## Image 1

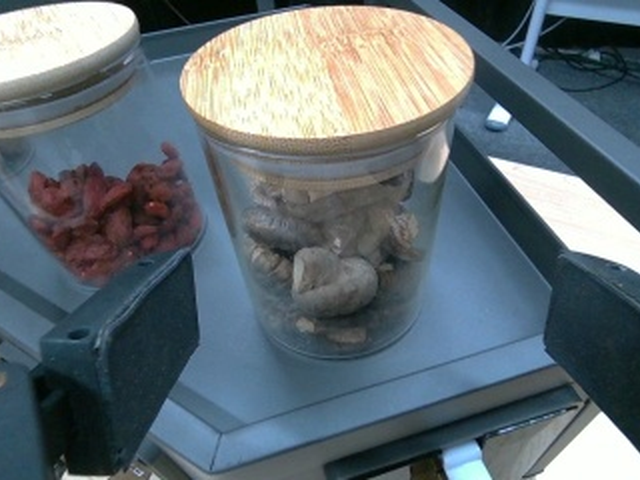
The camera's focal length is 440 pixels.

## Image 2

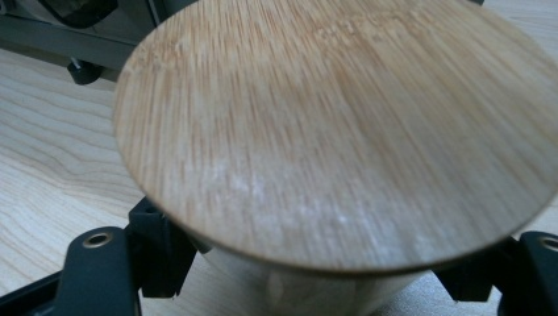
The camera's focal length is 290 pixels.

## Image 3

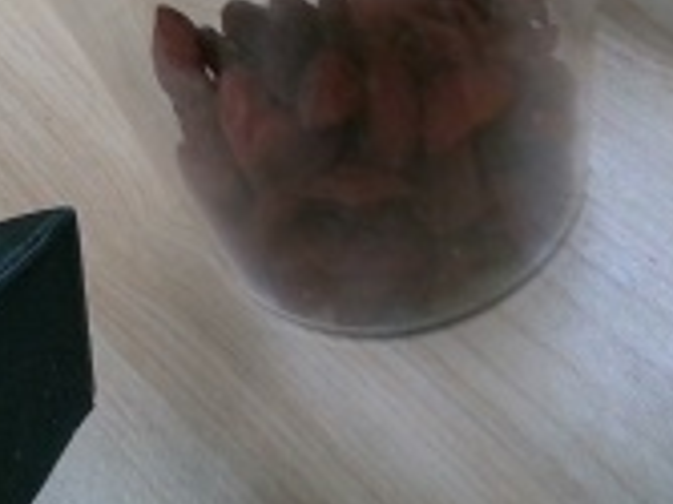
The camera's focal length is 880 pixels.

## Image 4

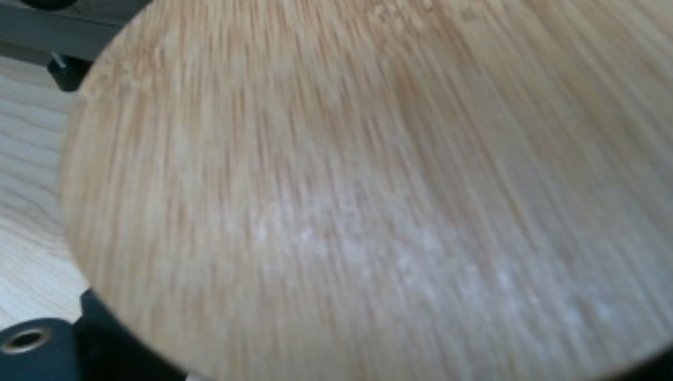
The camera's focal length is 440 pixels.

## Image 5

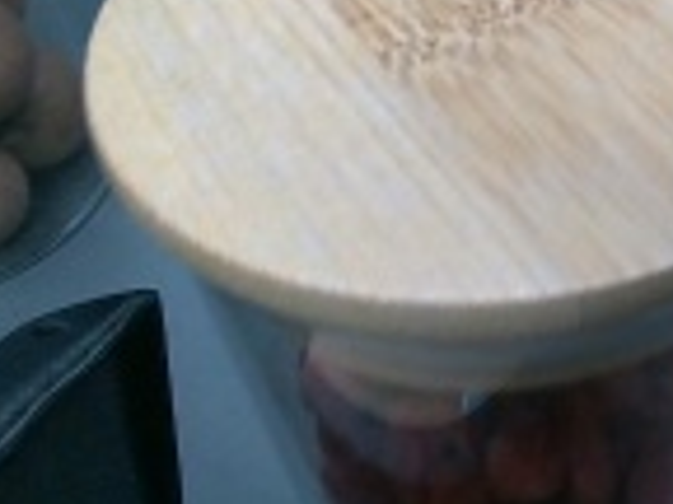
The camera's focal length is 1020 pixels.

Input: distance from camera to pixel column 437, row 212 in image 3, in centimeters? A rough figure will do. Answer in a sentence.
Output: The depth of pixel column 437, row 212 in image 3 is 11 cm.
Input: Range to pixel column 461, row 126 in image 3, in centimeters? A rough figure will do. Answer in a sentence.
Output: The camera's distance to pixel column 461, row 126 in image 3 comes out to 10 cm.
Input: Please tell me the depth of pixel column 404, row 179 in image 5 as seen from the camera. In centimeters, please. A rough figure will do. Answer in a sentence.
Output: The distance between the lens and pixel column 404, row 179 in image 5 is 7 cm.
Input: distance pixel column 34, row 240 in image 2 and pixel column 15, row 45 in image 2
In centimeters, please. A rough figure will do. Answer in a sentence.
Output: Pixel column 15, row 45 in image 2 lies at a distance from pixel column 34, row 240 in image 2 of about 19 cm.
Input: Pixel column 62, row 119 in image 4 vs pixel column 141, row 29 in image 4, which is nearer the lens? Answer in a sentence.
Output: Checking pixel column 62, row 119 in image 4 against pixel column 141, row 29 in image 4, the one with less depth is pixel column 141, row 29 in image 4.
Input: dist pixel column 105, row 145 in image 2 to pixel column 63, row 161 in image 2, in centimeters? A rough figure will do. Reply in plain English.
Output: Straight-line distance, pixel column 105, row 145 in image 2 to pixel column 63, row 161 in image 2: 2 cm.
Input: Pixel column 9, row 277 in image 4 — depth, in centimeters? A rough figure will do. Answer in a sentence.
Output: The depth of pixel column 9, row 277 in image 4 is 15 cm.
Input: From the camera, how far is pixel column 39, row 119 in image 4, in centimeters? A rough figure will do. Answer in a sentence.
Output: Looking through the camera, pixel column 39, row 119 in image 4 is about 19 cm away.
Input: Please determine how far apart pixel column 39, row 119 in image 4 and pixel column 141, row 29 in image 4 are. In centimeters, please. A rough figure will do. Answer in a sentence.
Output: Measured point to point, pixel column 39, row 119 in image 4 and pixel column 141, row 29 in image 4 are 18 cm apart.
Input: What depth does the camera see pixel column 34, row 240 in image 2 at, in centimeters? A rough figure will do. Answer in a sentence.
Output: Judging by eye, pixel column 34, row 240 in image 2 is 12 cm from the camera.
